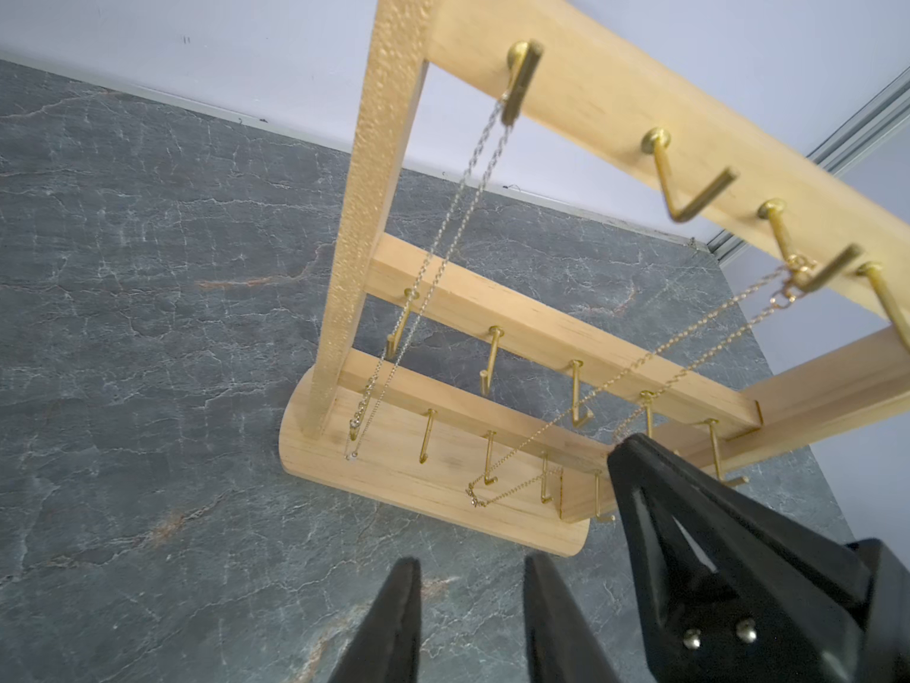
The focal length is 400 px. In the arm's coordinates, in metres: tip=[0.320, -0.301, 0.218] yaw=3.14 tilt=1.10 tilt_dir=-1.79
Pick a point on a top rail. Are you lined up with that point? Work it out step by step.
Top rail: pixel (586, 108)
Where the gripper would land if lowered straight down: (337, 615)
Error right in the picture ≈ 0.005 m
Error up in the picture ≈ 0.088 m
Picture right, in the arm's axes = (cos(yaw), sin(yaw)) = (cos(3.14), sin(3.14)) = (-1.000, 0.002)
Picture up, in the arm's axes = (-sin(yaw), cos(yaw)) = (-0.002, -1.000)
Move = error right × picture right + error up × picture up = 0.005 × (-1.000, 0.002) + 0.088 × (-0.002, -1.000) = (-0.005, -0.088) m
Goal = tip + move = (0.320, -0.301) + (-0.005, -0.088) = (0.315, -0.389) m
Length of the move = √((-0.005)² + (-0.088)²) = 0.088 m
Lined up (within 0.02 m)? 0.088 ≥ 0.02, so no
